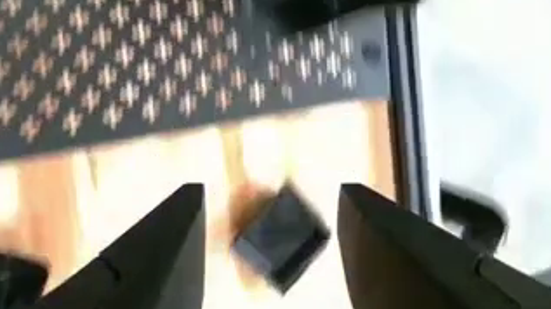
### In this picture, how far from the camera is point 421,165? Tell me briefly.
The camera sees point 421,165 at a depth of 460 mm.

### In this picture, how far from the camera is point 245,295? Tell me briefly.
The camera sees point 245,295 at a depth of 425 mm.

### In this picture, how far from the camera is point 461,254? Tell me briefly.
The camera sees point 461,254 at a depth of 78 mm.

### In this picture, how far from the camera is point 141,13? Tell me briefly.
The camera sees point 141,13 at a depth of 352 mm.

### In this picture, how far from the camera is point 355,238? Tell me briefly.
The camera sees point 355,238 at a depth of 96 mm.

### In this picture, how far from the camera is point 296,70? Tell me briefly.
The camera sees point 296,70 at a depth of 409 mm.

